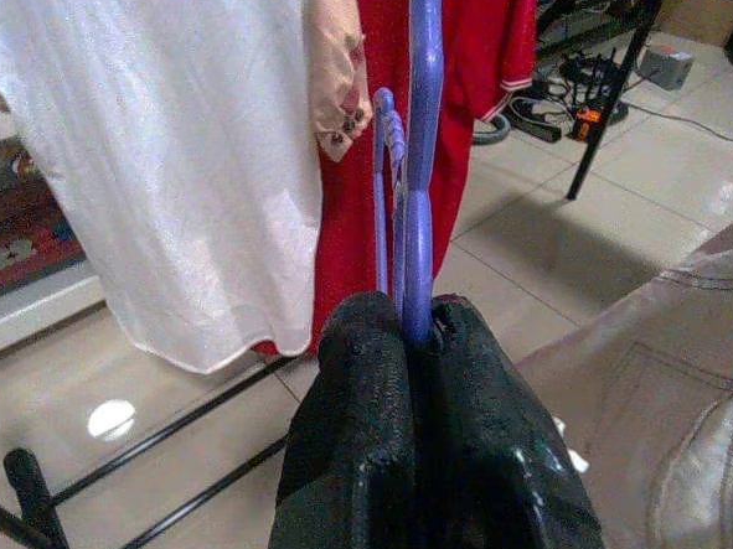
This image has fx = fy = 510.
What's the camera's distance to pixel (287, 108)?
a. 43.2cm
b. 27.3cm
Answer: a
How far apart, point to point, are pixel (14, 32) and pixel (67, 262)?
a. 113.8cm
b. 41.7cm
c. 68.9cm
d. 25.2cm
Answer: c
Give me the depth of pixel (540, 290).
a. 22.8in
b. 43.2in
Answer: b
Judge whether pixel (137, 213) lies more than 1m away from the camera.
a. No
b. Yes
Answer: a
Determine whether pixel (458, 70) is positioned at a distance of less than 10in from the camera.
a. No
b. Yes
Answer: a
